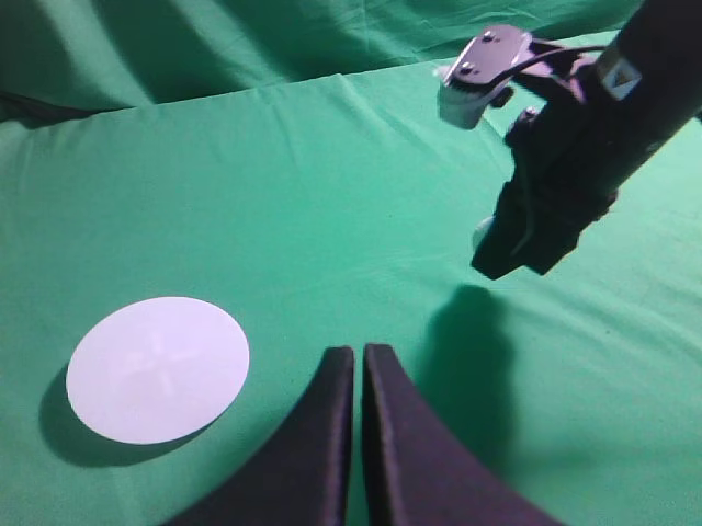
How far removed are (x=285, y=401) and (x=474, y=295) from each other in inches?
6.49

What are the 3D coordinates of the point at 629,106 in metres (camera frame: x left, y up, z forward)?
(-0.127, 0.063, 0.248)

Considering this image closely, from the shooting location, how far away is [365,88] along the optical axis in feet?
2.240

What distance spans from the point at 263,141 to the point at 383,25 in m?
0.257

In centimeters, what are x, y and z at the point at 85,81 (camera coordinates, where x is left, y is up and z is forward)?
(31.0, 19.1, 63.5)

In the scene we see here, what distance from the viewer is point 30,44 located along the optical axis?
0.596 metres

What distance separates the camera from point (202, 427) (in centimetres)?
34.2

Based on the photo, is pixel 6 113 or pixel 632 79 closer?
pixel 632 79

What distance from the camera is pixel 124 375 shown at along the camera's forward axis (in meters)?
0.366

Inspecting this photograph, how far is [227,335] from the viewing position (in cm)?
39.4

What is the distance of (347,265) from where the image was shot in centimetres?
45.0

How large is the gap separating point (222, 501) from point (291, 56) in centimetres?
70.8

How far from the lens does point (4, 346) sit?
1.312ft

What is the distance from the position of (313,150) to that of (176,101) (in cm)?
23.7

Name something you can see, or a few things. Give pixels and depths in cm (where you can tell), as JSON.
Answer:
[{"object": "white round plate", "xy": [157, 368], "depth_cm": 37.2}, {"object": "ball", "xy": [482, 232]}]

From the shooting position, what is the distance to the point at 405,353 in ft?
1.252

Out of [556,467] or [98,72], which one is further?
[98,72]

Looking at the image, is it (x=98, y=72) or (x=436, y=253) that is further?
(x=98, y=72)
